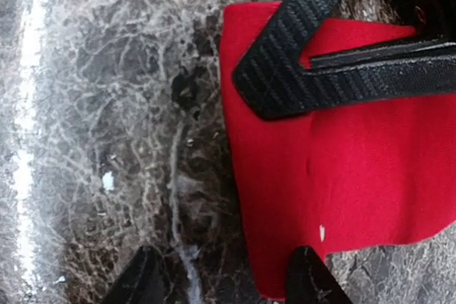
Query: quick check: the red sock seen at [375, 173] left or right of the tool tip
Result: Right, as far as I can tell.
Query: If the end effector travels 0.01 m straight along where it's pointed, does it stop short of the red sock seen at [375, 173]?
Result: Yep.
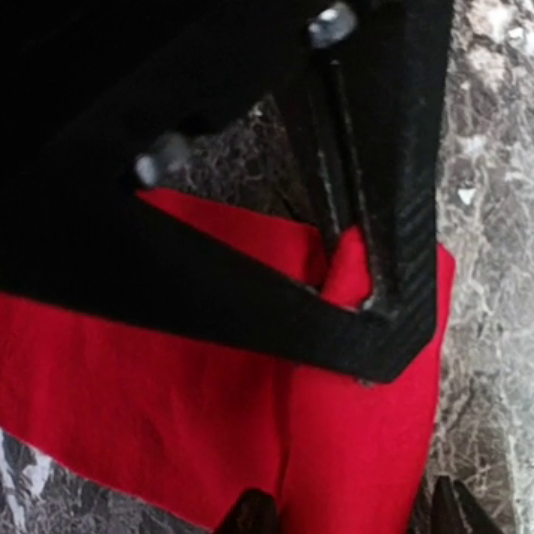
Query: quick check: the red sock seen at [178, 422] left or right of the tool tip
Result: Left, as far as I can tell.
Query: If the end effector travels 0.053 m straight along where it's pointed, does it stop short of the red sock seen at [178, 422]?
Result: Nope.
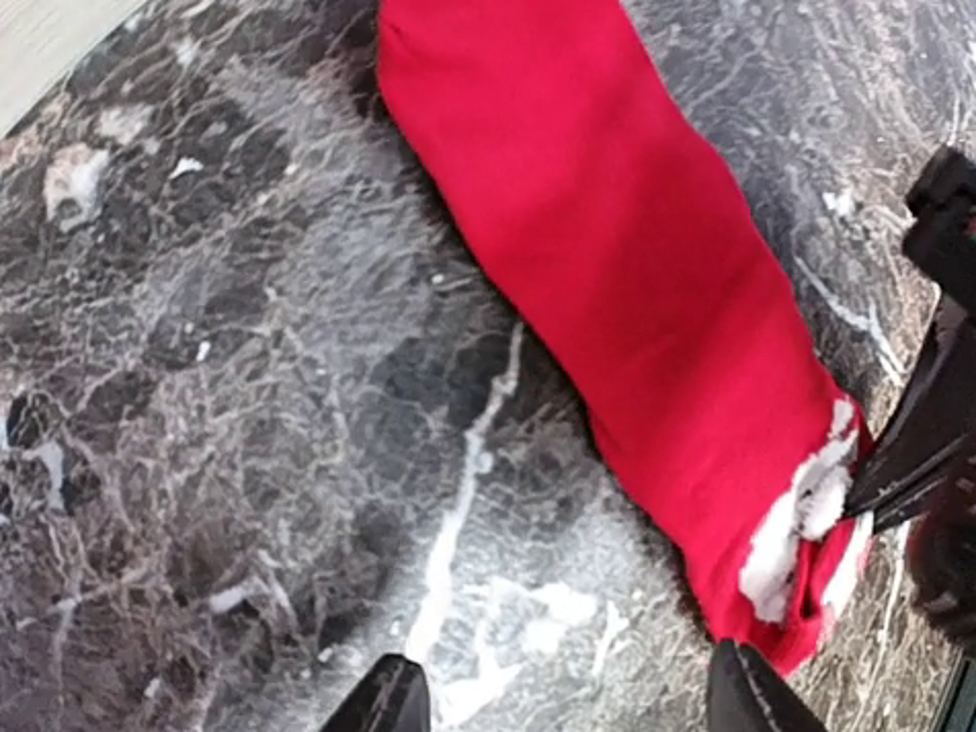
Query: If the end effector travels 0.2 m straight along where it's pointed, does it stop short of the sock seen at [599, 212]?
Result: Nope.
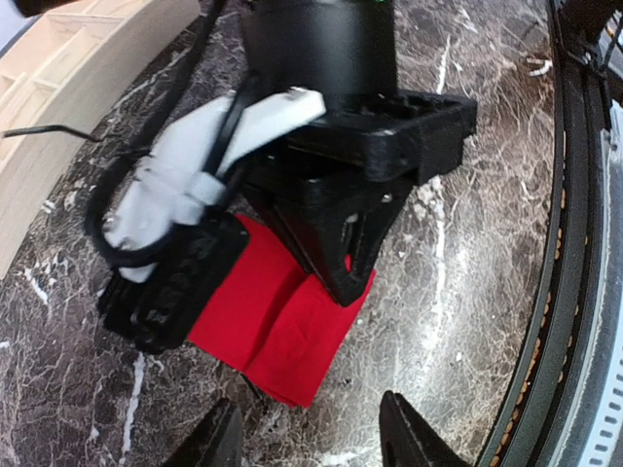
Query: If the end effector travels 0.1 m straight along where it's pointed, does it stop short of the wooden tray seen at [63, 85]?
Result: Yep.
